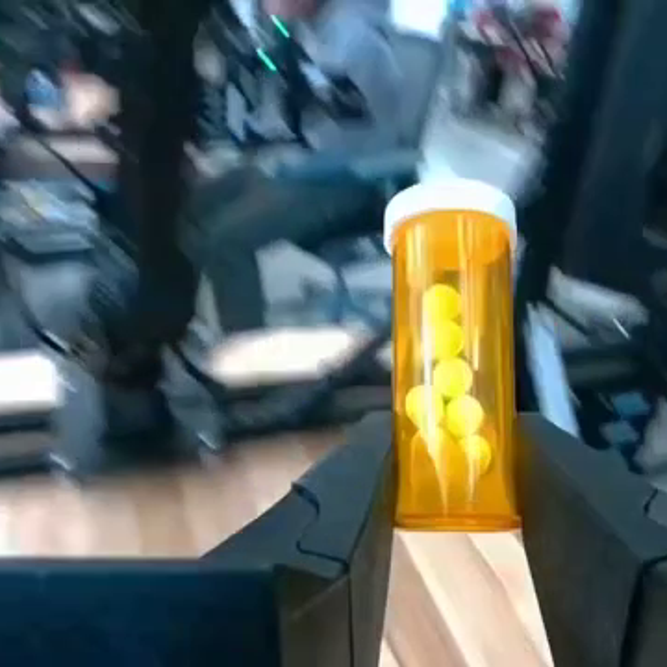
Operator: longest dimension the orange medicine bottle
(A) 11 cm
(B) 6 cm
Robot: (B)
Operator: Depth estimate for the orange medicine bottle, please.
(A) 37 cm
(B) 16 cm
(C) 24 cm
(D) 11 cm
Robot: (D)
Operator: Quick check: the orange medicine bottle wider than 3.1 cm?
(A) No
(B) Yes
Robot: (A)
